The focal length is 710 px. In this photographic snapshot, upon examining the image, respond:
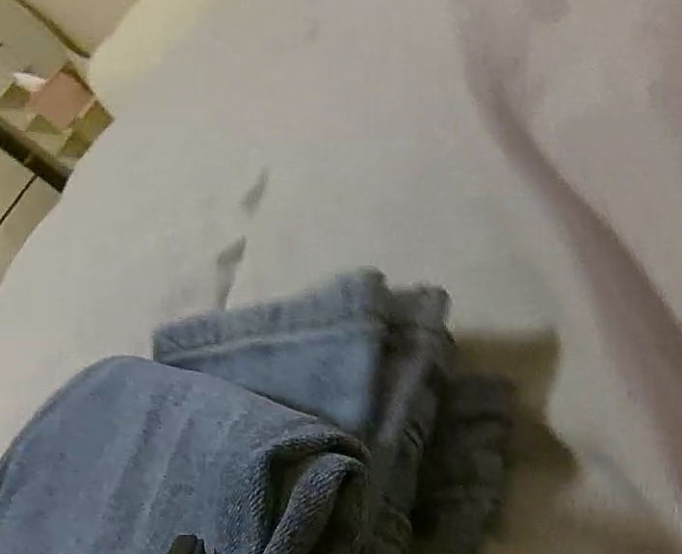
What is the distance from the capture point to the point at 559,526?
16.2cm

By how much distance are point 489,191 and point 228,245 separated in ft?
0.764

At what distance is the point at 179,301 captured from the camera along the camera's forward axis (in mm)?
450

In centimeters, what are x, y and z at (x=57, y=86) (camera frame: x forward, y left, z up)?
(158.8, 64.6, 47.0)

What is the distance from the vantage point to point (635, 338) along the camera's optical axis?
170 mm

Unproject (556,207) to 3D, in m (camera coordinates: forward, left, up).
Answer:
(0.210, -0.064, 0.022)

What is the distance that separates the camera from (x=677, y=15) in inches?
7.98

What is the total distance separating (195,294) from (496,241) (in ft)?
0.844

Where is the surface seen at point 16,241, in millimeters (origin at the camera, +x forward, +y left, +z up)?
(1938, 913, 126)

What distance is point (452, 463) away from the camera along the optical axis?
175 mm

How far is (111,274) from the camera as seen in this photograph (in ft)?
1.732

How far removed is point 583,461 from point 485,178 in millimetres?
112

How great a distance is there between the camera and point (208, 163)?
0.515m

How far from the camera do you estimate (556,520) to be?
0.163 metres

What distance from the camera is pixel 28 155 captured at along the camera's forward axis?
1.962 metres
